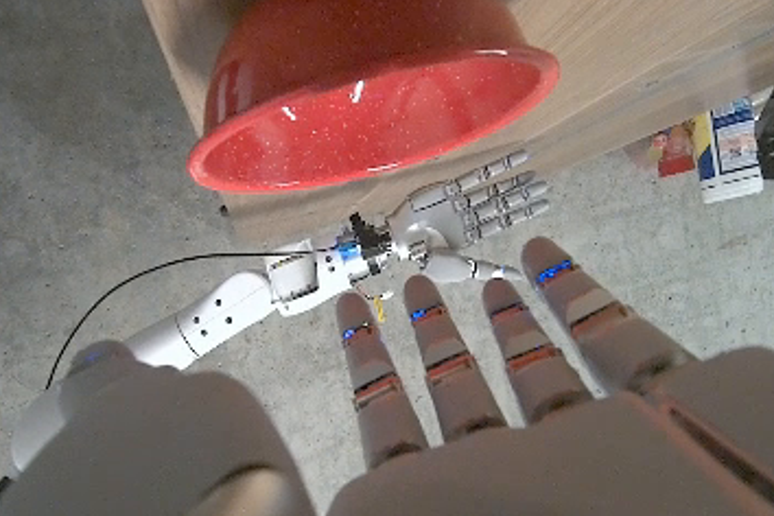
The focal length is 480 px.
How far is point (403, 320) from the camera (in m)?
1.10
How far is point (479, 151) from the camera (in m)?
0.63
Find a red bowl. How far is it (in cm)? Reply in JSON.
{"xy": [374, 75], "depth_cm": 14.3}
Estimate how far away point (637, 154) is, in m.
1.19
